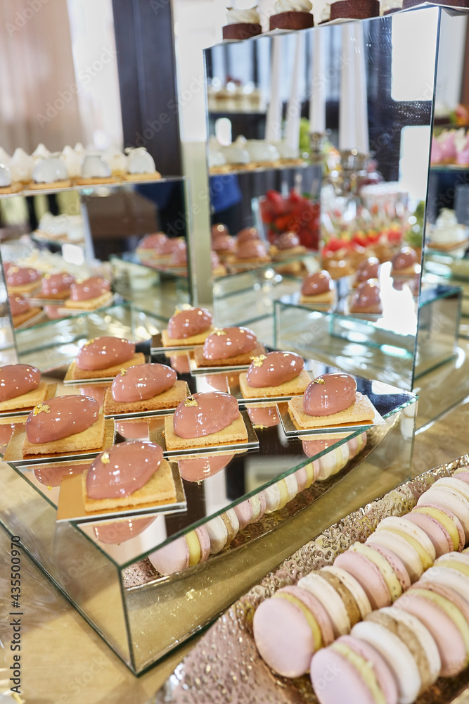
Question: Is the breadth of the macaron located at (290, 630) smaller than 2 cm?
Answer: no

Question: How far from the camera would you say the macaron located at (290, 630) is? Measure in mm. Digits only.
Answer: 412

